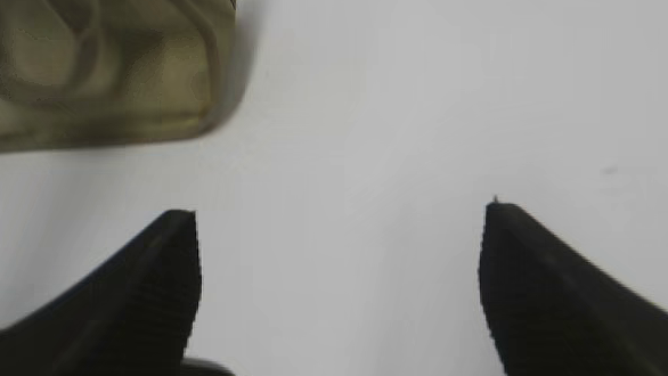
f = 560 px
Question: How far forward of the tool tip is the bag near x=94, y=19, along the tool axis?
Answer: 29.3 cm

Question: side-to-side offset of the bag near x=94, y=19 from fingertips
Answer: 16.6 cm to the left

